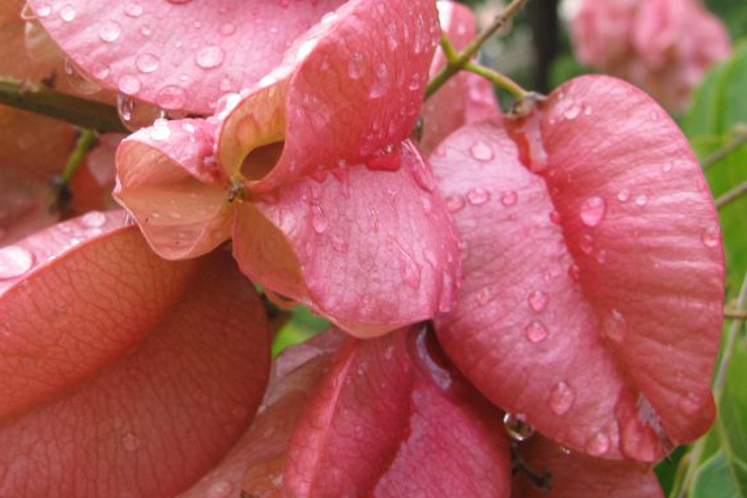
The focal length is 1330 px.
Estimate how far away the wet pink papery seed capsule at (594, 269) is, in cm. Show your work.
Edge pixels: (594, 75), (594, 458)
Physical size ≈ 4.4 cm
Size in the image = 458 - 75 = 383 px
Depth = focal length × physical size / size in the image = 1330 × 4.4 / 383 = 15.3 cm
